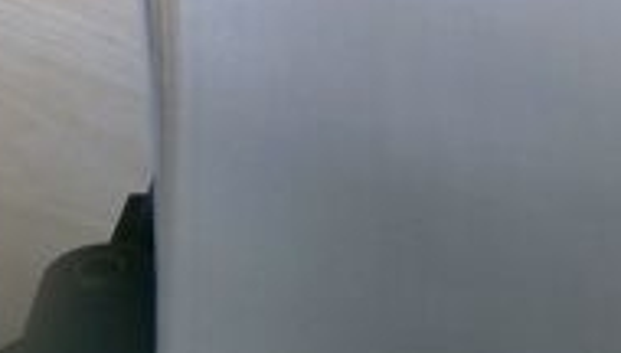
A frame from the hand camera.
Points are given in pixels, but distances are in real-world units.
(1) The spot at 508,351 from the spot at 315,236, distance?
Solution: It's about 20 mm.
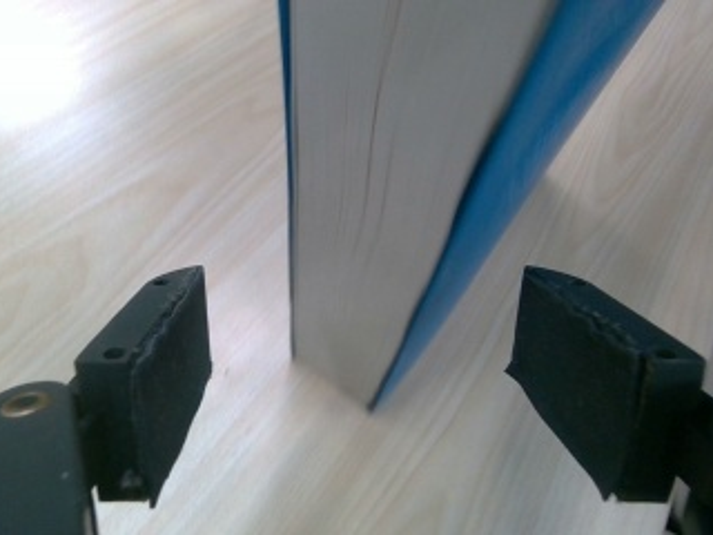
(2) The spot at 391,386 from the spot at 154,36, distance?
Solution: It's about 253 mm.
